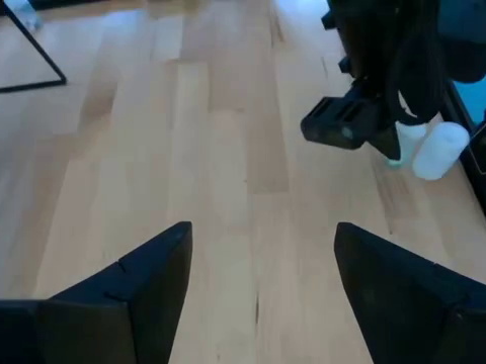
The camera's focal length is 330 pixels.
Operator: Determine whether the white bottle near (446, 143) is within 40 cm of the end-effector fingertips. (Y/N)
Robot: Y
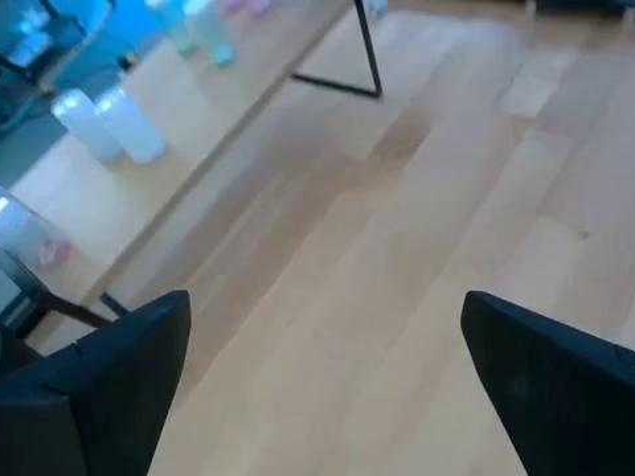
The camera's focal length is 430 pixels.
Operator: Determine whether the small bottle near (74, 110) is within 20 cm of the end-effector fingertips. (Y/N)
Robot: N
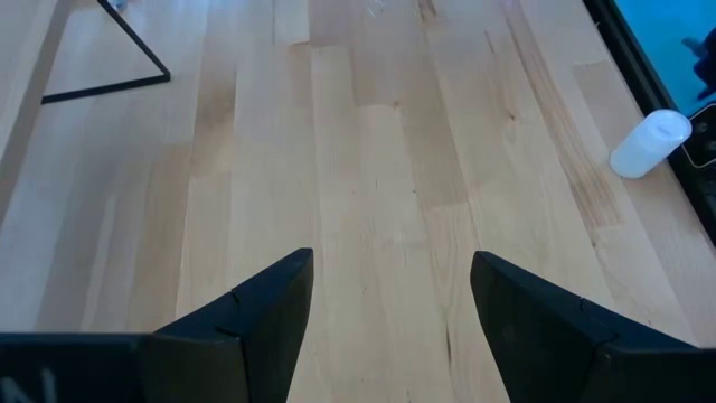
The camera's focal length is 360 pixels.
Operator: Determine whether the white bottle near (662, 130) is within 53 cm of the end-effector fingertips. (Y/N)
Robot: Y
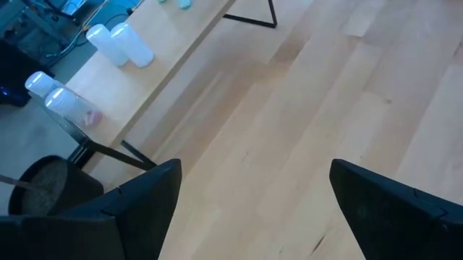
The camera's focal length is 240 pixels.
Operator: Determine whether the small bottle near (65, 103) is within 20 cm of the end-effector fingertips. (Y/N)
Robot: N
